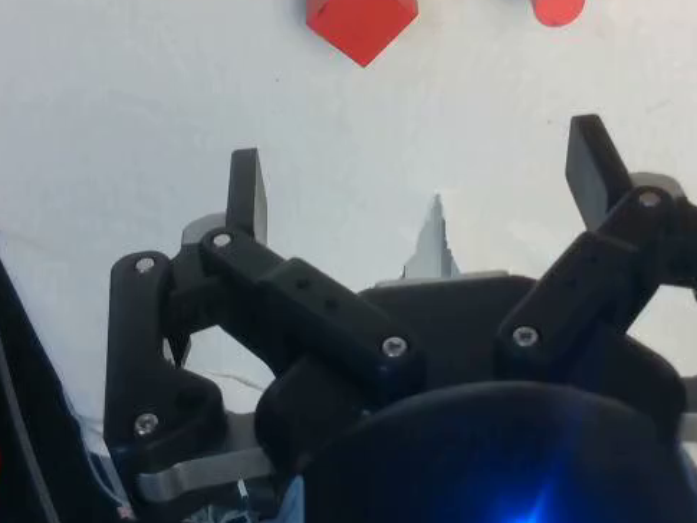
Question: Is distance camera to the point at <99, 104> smaller than 300 millimeters? Return JSON.
Answer: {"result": false}

Question: So how far away from us is the point at <559, 112> in this picture (millimetres)? Return JSON.
Answer: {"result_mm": 645}

Question: Work out whether the point at <509, 260> or the point at <657, 58> is the more distant one. Return JSON.
Answer: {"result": "point at <509, 260>"}

Question: What distance is there between the point at <509, 260> and the point at <559, 112> (millimetres)? Return JSON.
Answer: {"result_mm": 154}

Question: Work out how far the point at <91, 122> is from the camera's viewpoint. In millimetres, please. Return JSON.
Answer: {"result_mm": 643}

Question: What distance is the point at <161, 5> from the camera at (millimetres)? Return JSON.
Answer: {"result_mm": 575}

